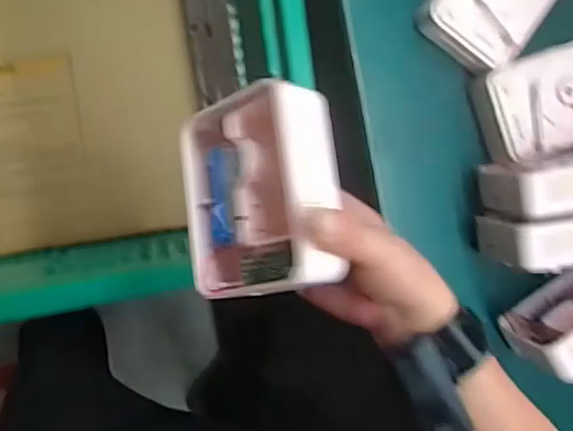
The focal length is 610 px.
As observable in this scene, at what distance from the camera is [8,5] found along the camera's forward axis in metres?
0.708

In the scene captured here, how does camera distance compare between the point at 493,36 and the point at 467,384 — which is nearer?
the point at 467,384

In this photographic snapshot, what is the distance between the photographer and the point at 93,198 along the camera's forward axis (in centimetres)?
71.3

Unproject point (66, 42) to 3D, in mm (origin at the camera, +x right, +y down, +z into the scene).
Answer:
(-278, -219, 737)

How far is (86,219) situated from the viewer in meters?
0.712

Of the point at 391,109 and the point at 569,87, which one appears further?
the point at 391,109

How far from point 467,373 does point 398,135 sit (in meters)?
0.387

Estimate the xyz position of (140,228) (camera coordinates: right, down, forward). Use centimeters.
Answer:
(-17.9, 1.6, 73.3)

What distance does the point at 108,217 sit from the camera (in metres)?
0.720

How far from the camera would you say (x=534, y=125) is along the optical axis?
627mm

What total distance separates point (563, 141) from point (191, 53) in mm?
437

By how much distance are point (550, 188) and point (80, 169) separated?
0.506 m

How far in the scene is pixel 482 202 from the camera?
660 millimetres

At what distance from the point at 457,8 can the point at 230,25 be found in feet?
0.954

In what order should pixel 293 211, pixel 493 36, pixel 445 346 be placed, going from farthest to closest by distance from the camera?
pixel 493 36 → pixel 445 346 → pixel 293 211

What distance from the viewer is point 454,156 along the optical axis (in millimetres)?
678

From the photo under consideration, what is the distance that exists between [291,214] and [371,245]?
52mm

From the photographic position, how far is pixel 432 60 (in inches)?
27.44

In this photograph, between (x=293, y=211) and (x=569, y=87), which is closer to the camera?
(x=293, y=211)

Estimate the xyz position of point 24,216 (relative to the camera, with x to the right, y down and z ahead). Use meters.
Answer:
(-0.305, 0.001, 0.684)

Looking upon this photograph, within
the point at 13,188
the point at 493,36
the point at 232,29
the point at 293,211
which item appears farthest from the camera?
the point at 232,29

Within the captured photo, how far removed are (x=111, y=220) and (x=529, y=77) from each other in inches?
19.29

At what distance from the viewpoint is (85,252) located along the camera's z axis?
0.705m
